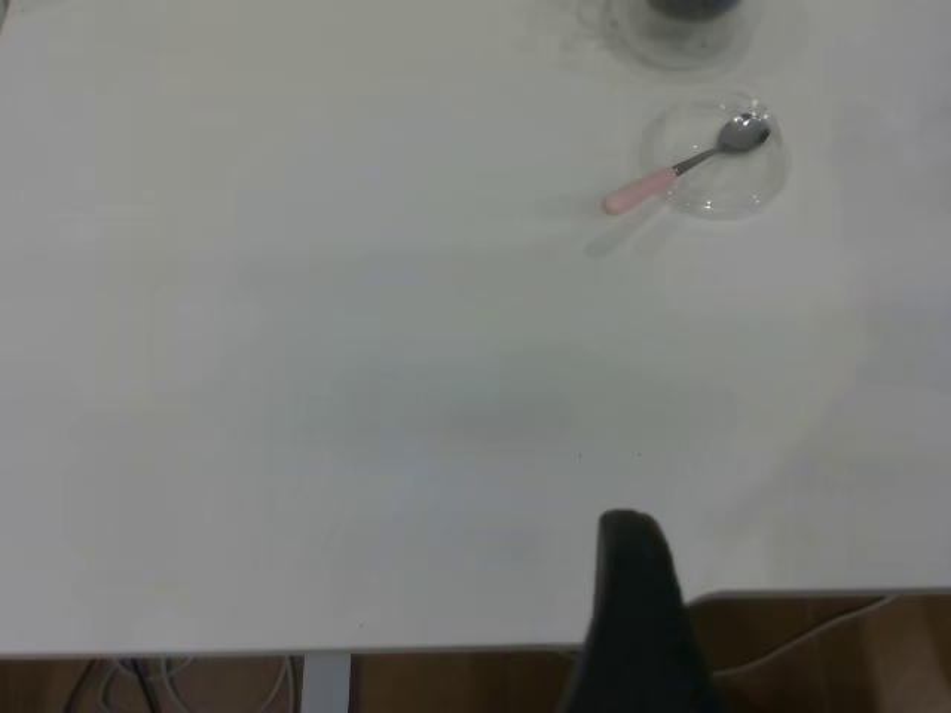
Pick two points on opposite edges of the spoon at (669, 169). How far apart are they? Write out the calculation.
Actual span: about 12.2 cm
Opposite edges: (602, 203), (766, 122)
Apparent span = sqrt((766 - 602)^2 + (203 - 122)^2) = 183 px
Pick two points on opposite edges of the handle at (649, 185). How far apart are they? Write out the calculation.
Actual span: about 5.2 cm
Opposite edges: (605, 210), (674, 171)
Apparent span = sqrt((674 - 605)^2 + (210 - 171)^2) = 79 px
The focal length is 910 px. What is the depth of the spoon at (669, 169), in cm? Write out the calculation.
Distance = focal length * actual span / apparent span = 910 * 12.2 / 183 = 60.7 cm
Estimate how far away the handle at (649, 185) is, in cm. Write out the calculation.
Distance = focal length * actual span / apparent span = 910 * 5.2 / 79 = 59.9 cm
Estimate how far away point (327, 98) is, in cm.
60.5
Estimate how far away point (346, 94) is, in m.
0.606
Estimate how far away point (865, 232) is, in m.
0.553
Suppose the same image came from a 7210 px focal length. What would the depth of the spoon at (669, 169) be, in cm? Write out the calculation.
Distance = focal length * actual span / apparent span = 7210 * 12.2 / 183 = 480.7 cm
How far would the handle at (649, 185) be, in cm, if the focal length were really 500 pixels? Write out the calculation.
Distance = focal length * actual span / apparent span = 500 * 5.2 / 79 = 32.9 cm
